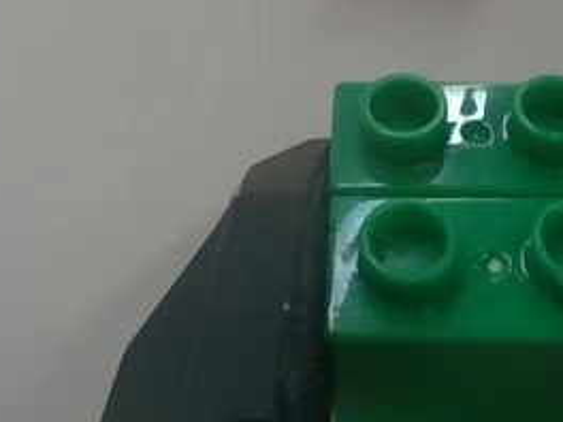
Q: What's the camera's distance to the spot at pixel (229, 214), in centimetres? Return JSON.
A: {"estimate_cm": 7.9}
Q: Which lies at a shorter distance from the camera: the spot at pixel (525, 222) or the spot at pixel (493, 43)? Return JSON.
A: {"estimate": "spot at pixel (525, 222)"}
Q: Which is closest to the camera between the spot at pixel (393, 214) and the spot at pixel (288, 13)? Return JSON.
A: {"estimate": "spot at pixel (393, 214)"}
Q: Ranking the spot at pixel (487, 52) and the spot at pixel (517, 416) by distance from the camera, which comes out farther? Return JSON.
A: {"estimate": "spot at pixel (487, 52)"}
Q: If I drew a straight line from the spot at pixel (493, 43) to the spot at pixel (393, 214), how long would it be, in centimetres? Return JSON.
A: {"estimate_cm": 7.5}
